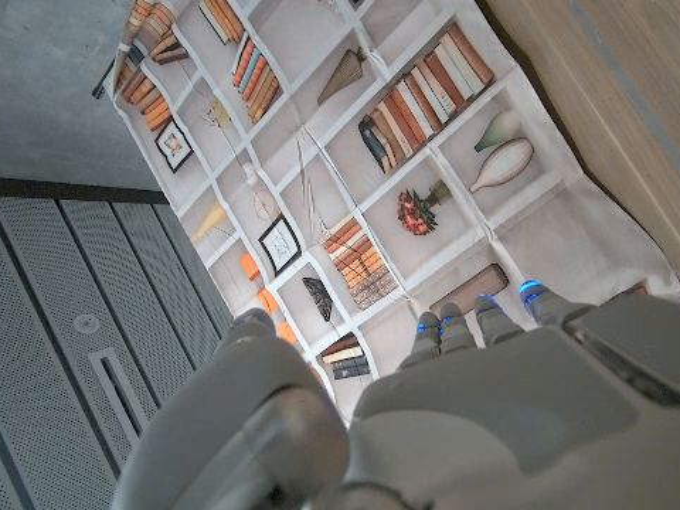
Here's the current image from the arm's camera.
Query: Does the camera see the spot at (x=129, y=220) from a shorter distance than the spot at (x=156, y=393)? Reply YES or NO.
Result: NO
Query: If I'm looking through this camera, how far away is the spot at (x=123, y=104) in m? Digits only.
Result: 0.99
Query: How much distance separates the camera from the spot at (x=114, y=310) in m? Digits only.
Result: 1.36
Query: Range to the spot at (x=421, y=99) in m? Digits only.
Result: 0.62
